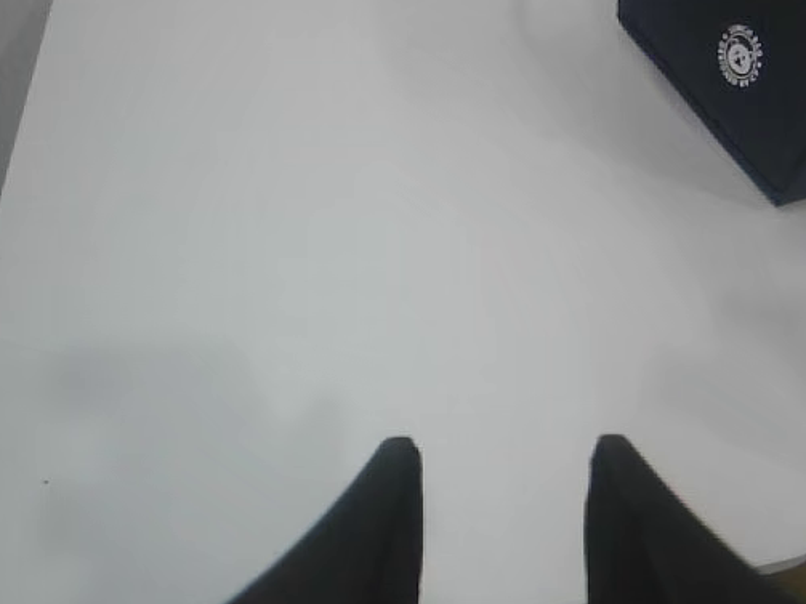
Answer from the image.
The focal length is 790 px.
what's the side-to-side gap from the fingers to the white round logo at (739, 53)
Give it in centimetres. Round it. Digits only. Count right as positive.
+13
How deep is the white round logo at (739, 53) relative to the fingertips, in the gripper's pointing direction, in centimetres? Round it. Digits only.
35
